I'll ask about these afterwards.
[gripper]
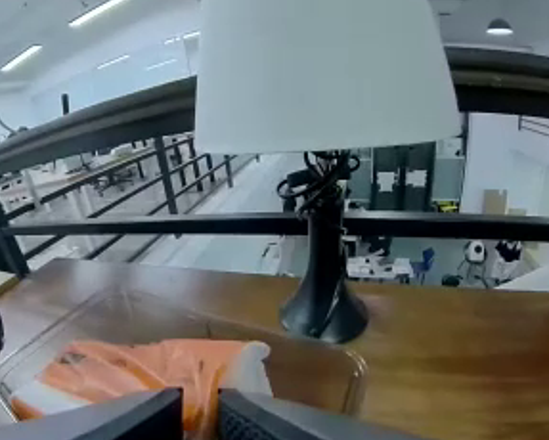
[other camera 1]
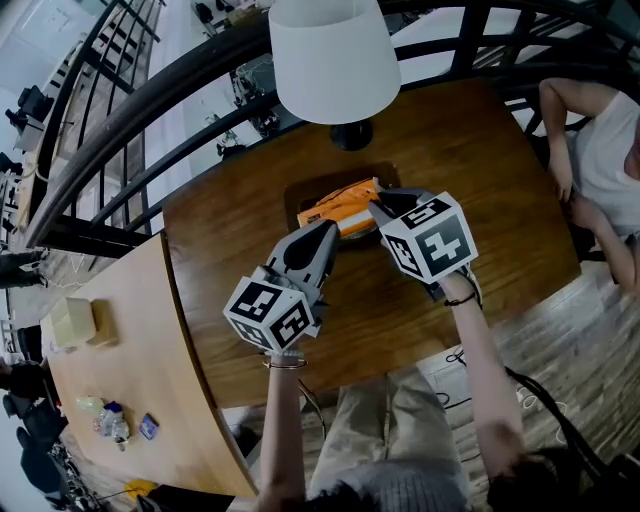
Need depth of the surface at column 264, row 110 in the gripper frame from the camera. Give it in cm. 15.7
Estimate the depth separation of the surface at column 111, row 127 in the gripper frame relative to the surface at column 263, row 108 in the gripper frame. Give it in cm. 25.3
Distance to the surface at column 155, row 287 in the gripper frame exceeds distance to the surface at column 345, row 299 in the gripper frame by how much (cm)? 8.4
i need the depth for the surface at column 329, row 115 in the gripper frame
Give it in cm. 14.7
